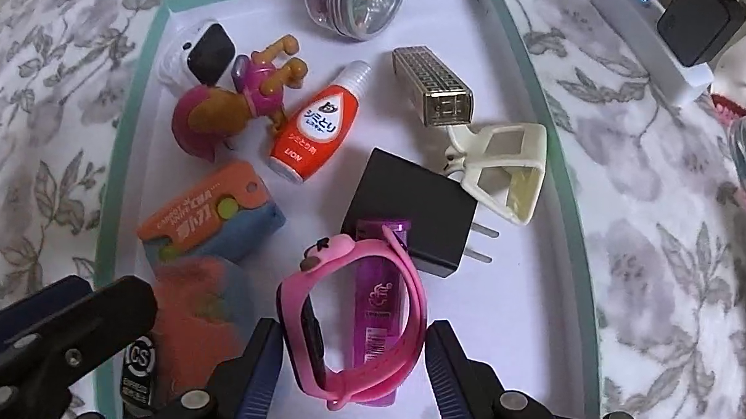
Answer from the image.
Input: When a scanner sweeps this picture from top to bottom, does it reach the pink watch earlier than the purple lighter?
Output: no
Input: If the picture loses rows of pixels from its top, does the purple lighter outlast the pink watch?
Output: no
